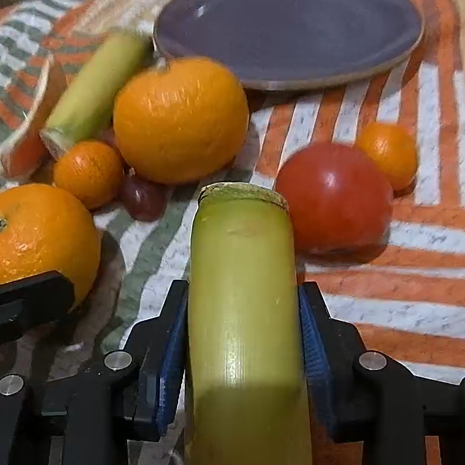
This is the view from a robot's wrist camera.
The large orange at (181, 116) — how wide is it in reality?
6.4 cm

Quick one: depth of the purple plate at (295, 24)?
24.0 cm

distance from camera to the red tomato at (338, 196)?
13.0 cm

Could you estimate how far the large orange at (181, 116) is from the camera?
14.9 cm

